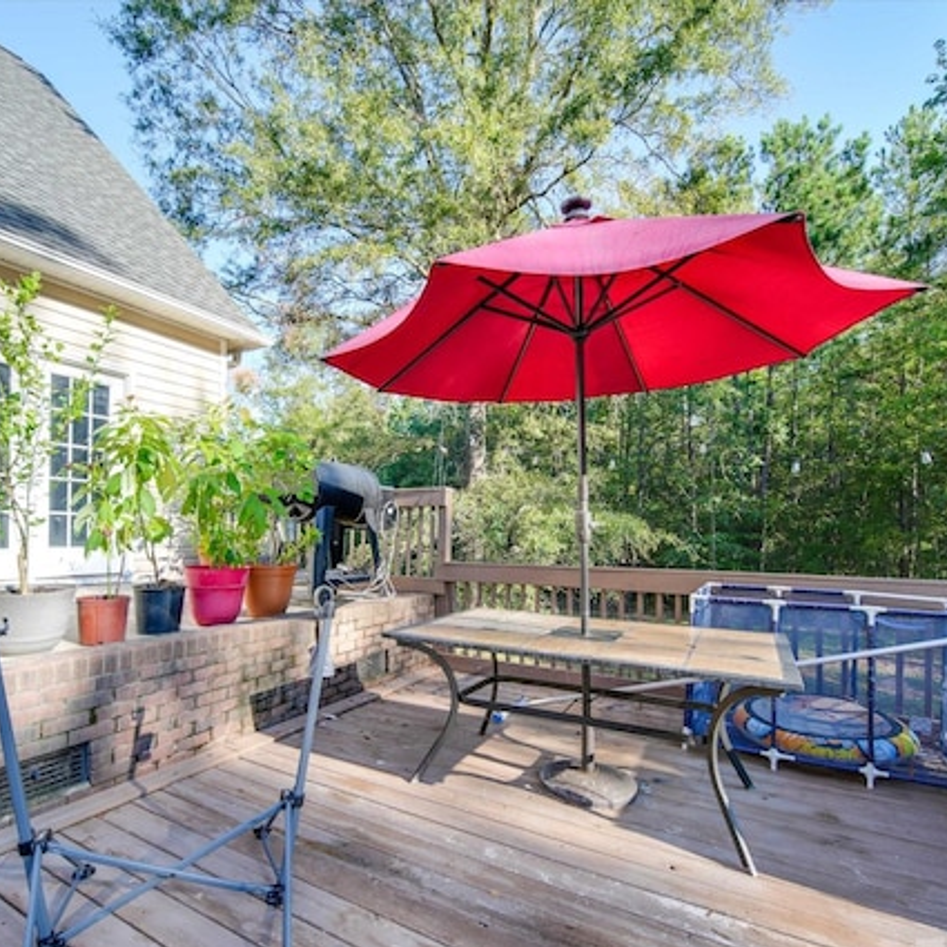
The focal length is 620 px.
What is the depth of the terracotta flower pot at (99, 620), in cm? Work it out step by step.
Endpoints: (76, 620), (128, 620)
Physical span ≈ 22.6 cm
Apparent span = 128 - 76 = 52 px
Distance = focal length * physical span / apparent span = 620 * 22.6 / 52 = 269.5 cm
